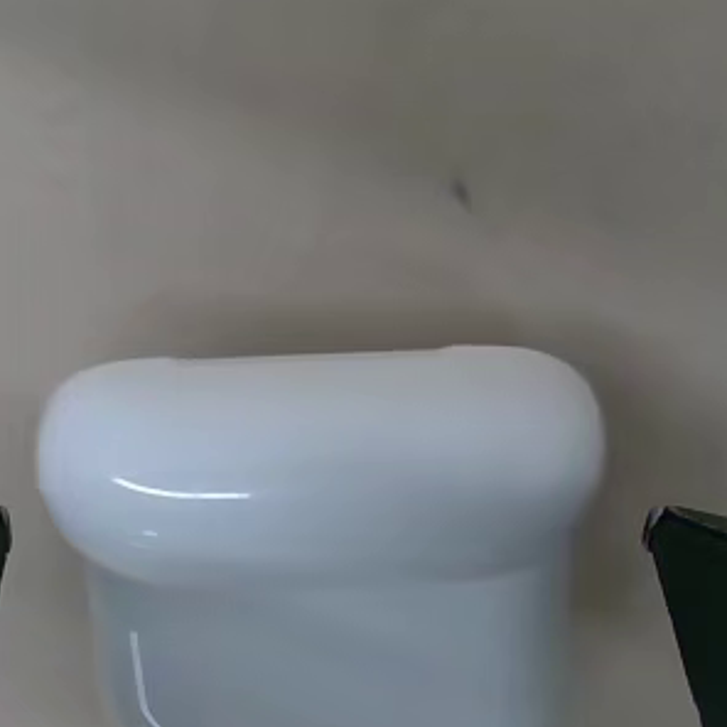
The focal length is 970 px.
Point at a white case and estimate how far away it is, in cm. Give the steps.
Location: (322, 563)
Opposite edges: (87, 567), (568, 567)
Size in pixels = 568 - 87 = 481 px
Real size ≈ 4.6 cm
Depth = focal length * real size / size in pixels = 970 * 4.6 / 481 = 9.3 cm
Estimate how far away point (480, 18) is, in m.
0.09
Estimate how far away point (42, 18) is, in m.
0.10
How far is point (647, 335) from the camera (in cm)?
9.8
